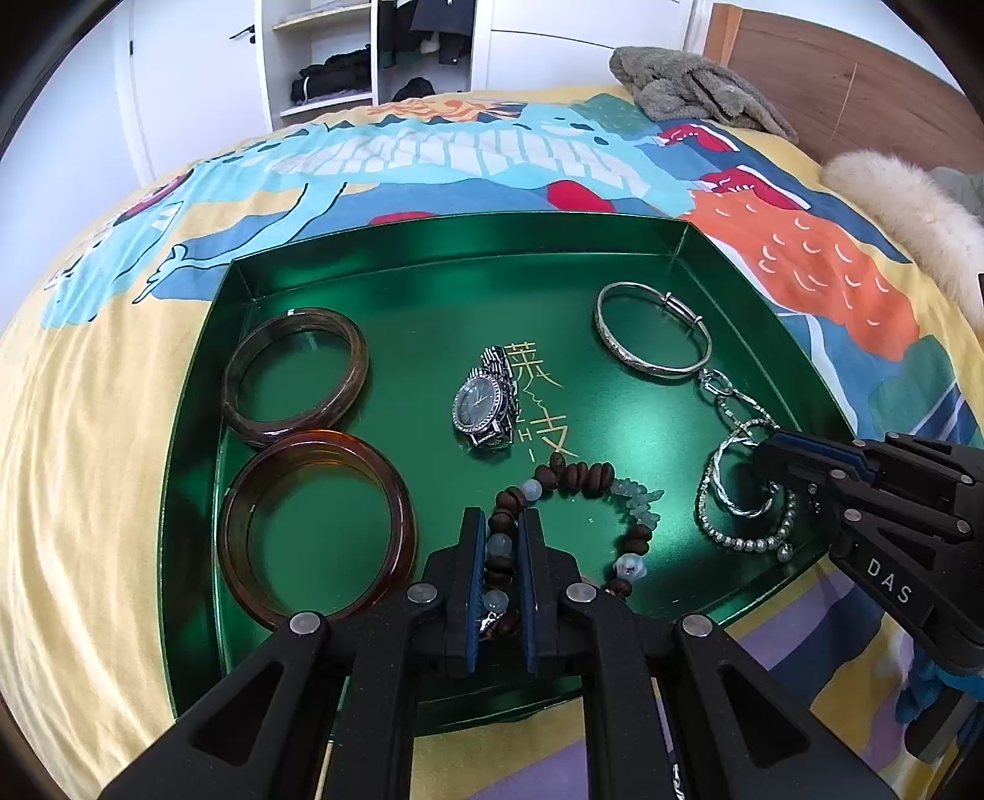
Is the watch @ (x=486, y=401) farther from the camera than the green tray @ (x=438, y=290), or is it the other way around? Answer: the green tray
